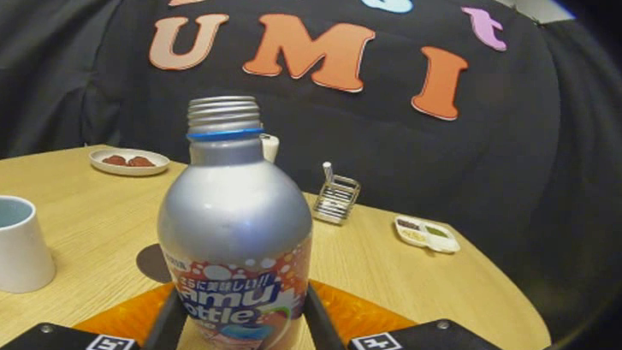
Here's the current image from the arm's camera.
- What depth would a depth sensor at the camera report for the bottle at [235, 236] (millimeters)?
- 91mm
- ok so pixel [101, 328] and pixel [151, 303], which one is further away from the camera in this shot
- Pixel [151, 303]
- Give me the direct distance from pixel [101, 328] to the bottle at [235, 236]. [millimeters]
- 72mm
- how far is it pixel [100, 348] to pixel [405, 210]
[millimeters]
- 936mm
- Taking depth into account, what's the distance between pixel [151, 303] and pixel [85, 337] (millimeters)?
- 48mm
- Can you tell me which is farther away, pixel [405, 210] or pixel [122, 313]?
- Pixel [405, 210]
